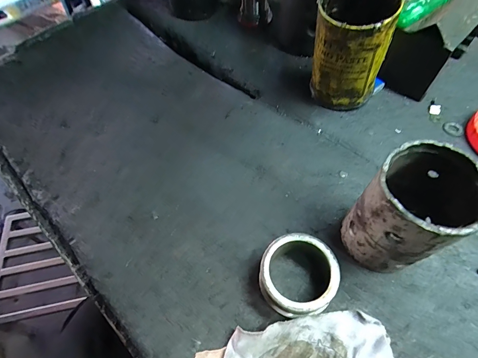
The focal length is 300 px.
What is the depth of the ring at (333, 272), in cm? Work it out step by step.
Edge pixels: (299, 232), (299, 317)
Actual span ≈ 7.0 cm
Span in the image = 317 - 232 = 85 px
Depth = focal length · actual span / span in the image = 300 · 7.0 / 85 = 24.7 cm
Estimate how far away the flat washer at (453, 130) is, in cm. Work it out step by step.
Edge pixels: (442, 125), (464, 132)
Actual span ≈ 2.5 cm
Span in the image = √((464 - 442)² + (132 - 125)²) = 23 px
Depth = focal length · actual span / span in the image = 300 · 2.5 / 23 = 32.6 cm
